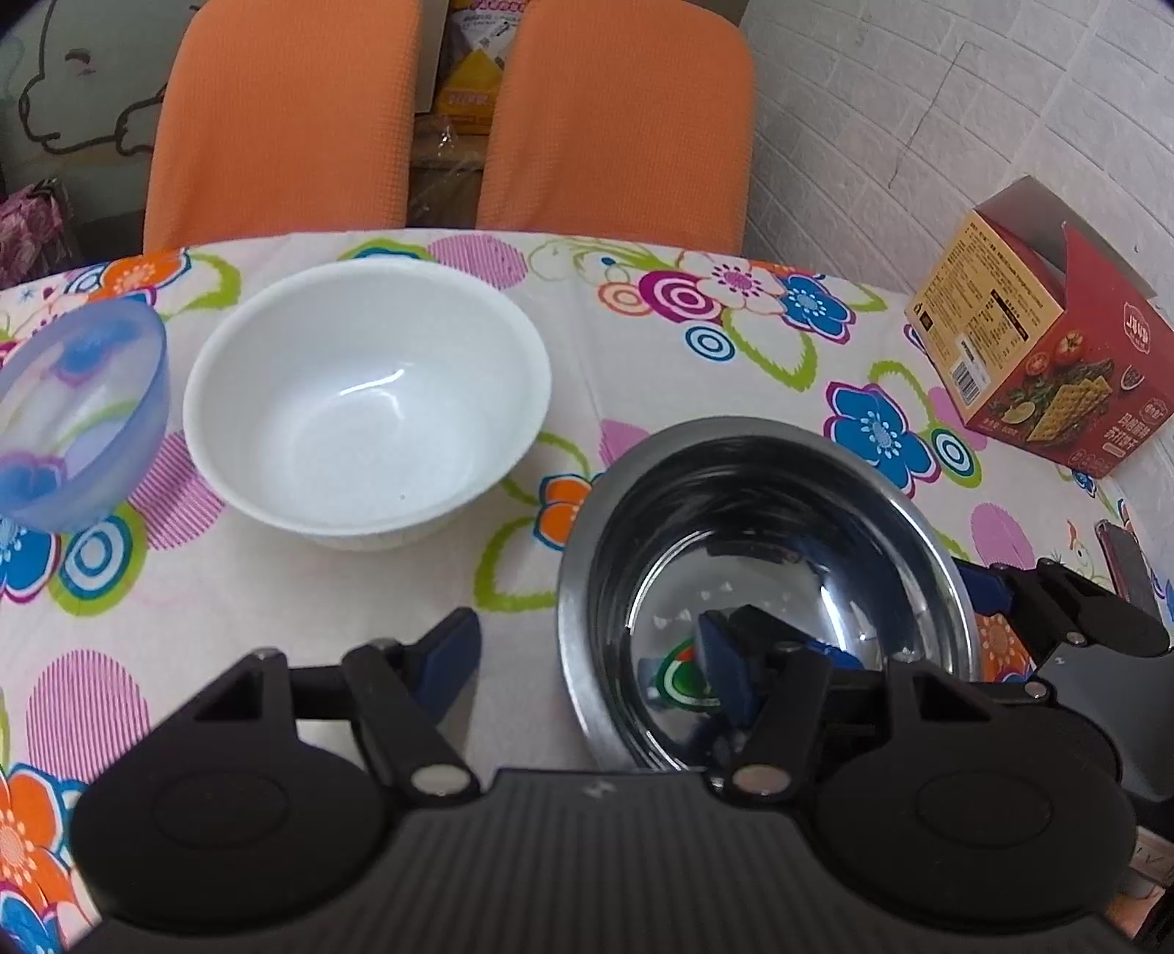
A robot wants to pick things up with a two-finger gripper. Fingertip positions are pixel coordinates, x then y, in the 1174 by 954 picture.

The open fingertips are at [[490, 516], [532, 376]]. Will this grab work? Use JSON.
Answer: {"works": false, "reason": "finger_hits_object"}

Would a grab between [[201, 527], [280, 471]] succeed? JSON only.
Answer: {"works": true}

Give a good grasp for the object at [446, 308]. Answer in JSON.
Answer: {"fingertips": [[183, 437], [289, 434]]}

